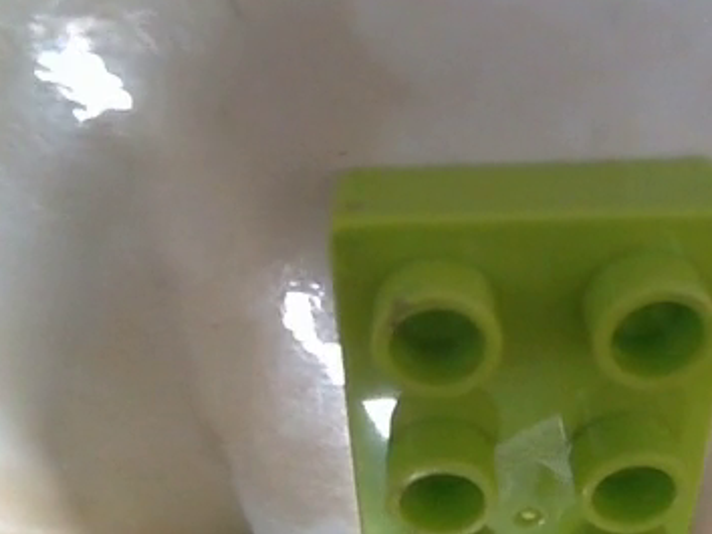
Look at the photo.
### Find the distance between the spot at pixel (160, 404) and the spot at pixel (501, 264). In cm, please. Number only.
3.9

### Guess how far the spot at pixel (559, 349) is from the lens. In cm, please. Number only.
6.3

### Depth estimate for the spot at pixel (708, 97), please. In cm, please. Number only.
6.0

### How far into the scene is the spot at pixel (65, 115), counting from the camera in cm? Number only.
6.5

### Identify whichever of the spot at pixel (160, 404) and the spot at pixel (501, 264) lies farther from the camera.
spot at pixel (160, 404)

